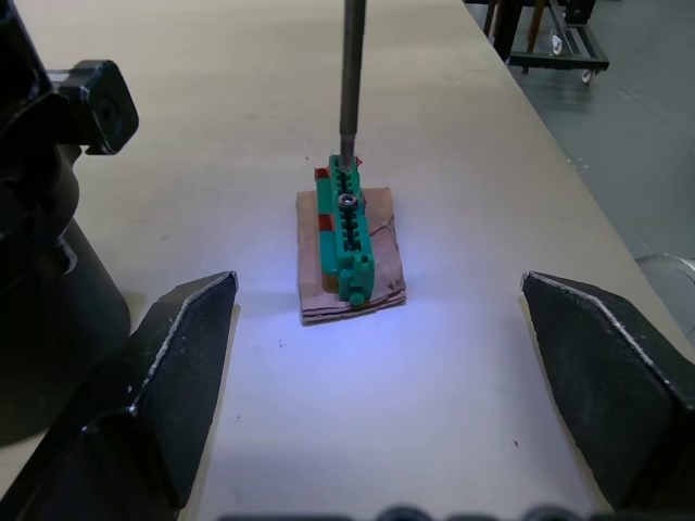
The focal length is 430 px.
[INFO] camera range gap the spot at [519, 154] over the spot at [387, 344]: 0.054 m
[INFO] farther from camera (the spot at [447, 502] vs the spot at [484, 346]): the spot at [484, 346]
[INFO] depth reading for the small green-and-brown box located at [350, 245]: 0.108 m
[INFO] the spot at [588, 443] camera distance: 0.077 m
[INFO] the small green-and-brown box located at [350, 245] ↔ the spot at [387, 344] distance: 0.026 m
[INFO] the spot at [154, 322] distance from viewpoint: 0.071 m
